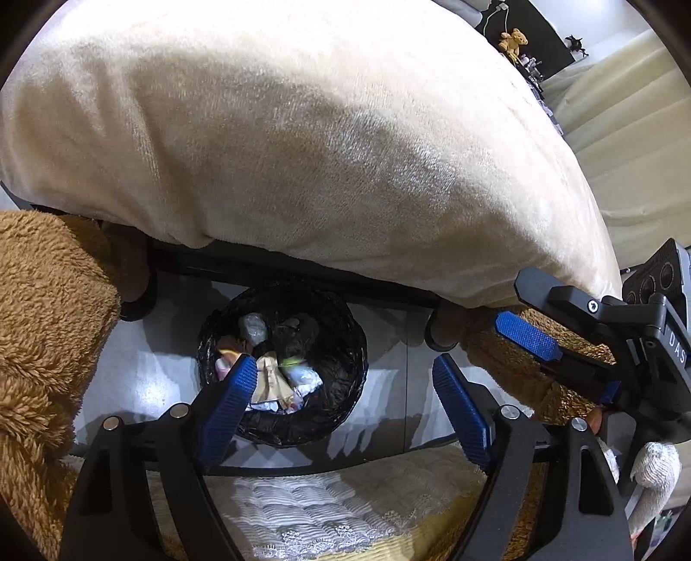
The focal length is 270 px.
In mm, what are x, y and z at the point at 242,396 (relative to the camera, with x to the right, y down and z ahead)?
(-42, 43, 96)

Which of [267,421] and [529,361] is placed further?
[267,421]

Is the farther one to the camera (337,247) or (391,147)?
(337,247)

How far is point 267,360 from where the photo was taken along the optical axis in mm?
418

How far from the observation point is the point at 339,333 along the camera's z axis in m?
0.439

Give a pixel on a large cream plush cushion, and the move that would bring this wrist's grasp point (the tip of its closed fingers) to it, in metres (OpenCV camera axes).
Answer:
[302,142], offset (-0.019, -0.098, -0.029)

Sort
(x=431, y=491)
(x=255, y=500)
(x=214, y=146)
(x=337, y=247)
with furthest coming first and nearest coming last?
(x=431, y=491) > (x=255, y=500) > (x=337, y=247) > (x=214, y=146)

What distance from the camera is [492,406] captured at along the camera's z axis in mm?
77

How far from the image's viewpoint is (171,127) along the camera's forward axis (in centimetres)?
7.9

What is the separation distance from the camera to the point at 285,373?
453mm

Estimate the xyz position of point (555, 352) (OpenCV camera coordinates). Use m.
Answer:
(0.148, 0.046, 0.144)

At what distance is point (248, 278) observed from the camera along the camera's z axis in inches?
17.53

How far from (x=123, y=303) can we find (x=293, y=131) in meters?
0.376

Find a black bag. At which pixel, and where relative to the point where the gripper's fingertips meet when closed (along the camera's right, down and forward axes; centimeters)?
(283,366), offset (-11.4, 10.4, 32.3)

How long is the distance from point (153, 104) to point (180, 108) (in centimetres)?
1.3

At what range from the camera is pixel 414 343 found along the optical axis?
0.659 metres

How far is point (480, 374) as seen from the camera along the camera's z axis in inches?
28.72

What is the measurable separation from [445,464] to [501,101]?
495mm

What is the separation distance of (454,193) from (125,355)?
0.537m
